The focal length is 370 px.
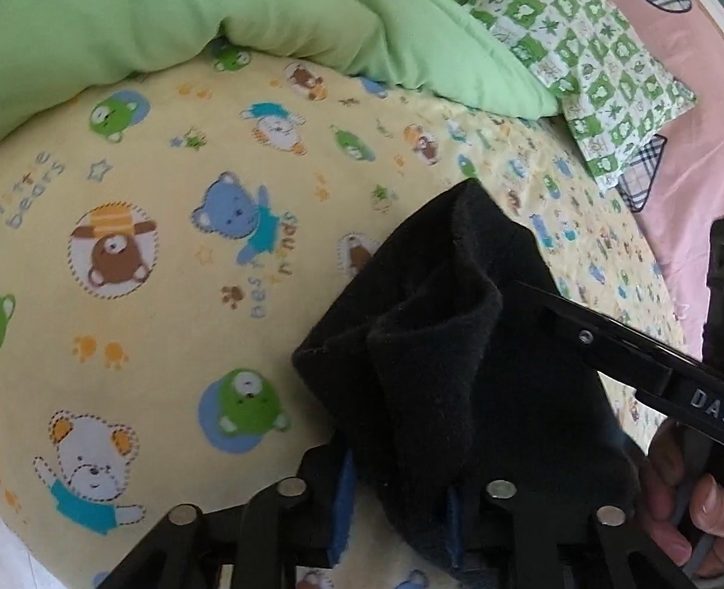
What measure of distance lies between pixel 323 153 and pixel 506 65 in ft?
0.91

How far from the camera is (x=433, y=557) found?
0.11 m

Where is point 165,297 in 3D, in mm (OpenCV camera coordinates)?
(-61, 0, 101)

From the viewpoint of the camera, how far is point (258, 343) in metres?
0.11

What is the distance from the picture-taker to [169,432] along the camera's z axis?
0.289ft

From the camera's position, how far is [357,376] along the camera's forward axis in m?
0.10

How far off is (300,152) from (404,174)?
0.234 ft

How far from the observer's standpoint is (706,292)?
483 millimetres

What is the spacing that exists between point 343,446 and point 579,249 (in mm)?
357

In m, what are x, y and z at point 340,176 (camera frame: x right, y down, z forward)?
(-0.011, -0.057, 0.170)

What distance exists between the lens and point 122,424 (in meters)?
0.08

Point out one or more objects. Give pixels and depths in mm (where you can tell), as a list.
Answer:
- light green duvet (197,3)
- green-and-white checked pillow (581,51): 325 mm
- black fleece pants (445,353): 85 mm
- yellow bear-print bed sheet (138,282): 97 mm
- pink sheet (711,122)

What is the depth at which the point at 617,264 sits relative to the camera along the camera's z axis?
0.42 metres

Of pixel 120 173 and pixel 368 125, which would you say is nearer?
pixel 120 173

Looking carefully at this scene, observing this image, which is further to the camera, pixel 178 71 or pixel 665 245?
pixel 665 245

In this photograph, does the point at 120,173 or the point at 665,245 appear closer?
the point at 120,173

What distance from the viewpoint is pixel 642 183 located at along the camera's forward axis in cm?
47.4

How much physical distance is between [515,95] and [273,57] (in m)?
0.29
